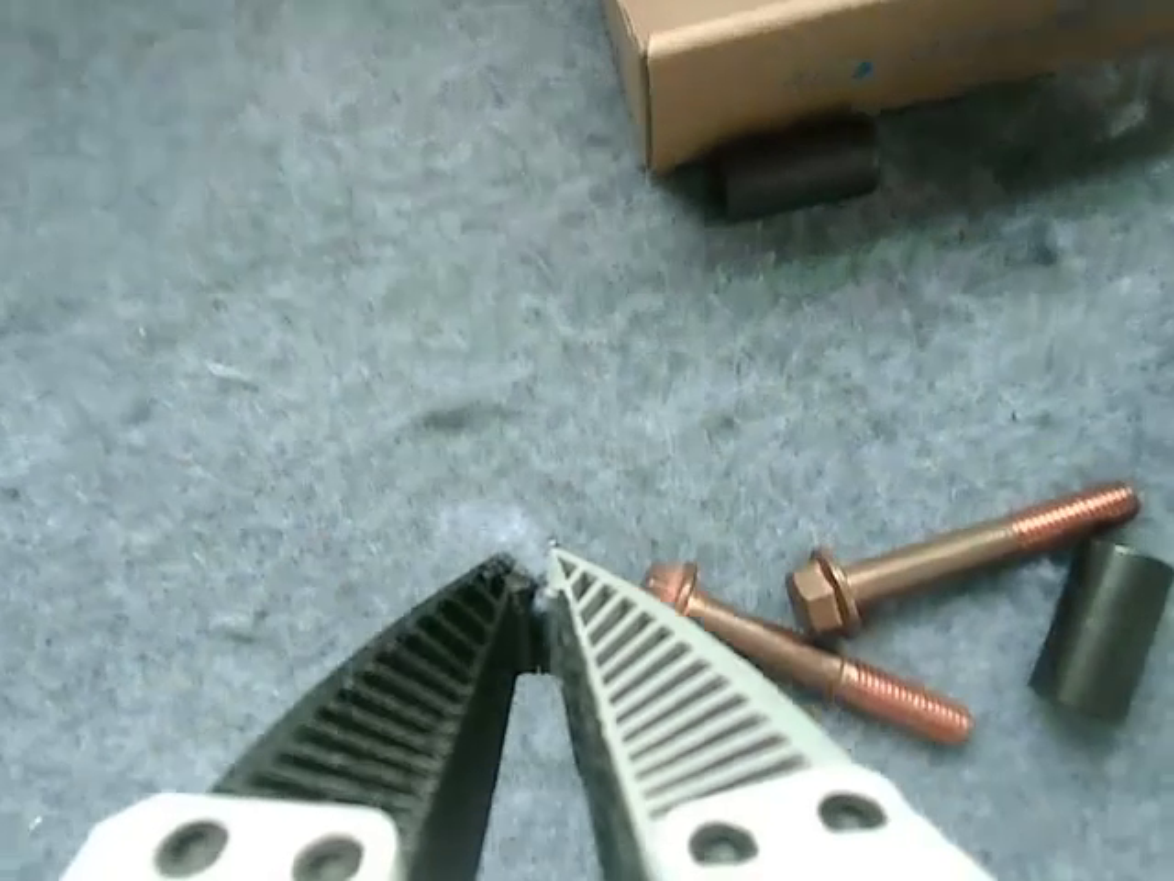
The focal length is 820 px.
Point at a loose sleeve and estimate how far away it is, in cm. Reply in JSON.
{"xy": [1101, 630], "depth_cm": 16.4}
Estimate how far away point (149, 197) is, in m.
0.217
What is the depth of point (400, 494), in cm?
19.8
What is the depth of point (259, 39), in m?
0.220
